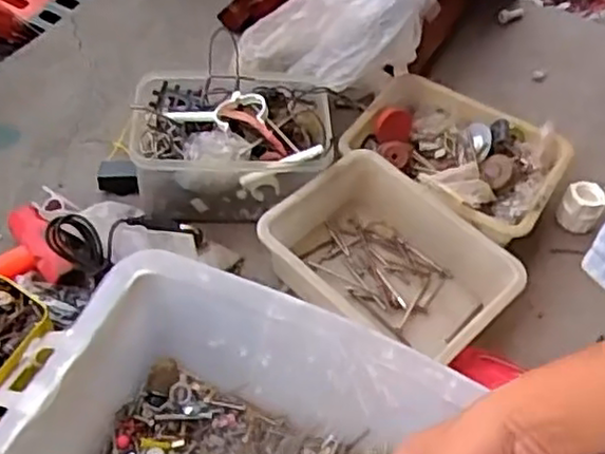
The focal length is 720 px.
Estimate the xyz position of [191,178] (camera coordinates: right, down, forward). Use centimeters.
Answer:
(-10.8, -4.7, 70.0)

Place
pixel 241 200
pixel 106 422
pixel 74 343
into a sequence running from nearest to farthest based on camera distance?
pixel 74 343 < pixel 106 422 < pixel 241 200

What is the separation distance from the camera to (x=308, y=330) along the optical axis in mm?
575

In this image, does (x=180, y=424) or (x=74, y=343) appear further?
(x=180, y=424)

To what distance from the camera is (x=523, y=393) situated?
1.398 feet

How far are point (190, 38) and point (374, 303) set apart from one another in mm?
463

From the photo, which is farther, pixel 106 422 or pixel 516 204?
pixel 516 204

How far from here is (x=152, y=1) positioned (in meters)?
0.990

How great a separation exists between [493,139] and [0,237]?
1.690 feet

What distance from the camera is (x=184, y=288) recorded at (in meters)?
0.589

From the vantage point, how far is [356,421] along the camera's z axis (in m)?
0.585

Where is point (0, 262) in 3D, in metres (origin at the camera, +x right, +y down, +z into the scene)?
(-0.289, 0.034, 0.680)

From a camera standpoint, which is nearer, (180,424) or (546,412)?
(546,412)

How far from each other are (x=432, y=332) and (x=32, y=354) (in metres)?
0.357

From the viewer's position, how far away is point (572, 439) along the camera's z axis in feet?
1.401

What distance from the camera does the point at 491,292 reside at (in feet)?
2.315

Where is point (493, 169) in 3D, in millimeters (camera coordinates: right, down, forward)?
(195, -59, 751)

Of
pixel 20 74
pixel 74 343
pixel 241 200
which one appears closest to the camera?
pixel 74 343

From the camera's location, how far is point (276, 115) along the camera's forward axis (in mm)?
756

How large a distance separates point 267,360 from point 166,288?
103 mm

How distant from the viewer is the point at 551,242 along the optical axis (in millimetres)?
770

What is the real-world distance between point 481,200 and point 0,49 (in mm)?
804

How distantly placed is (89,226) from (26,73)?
36.0cm
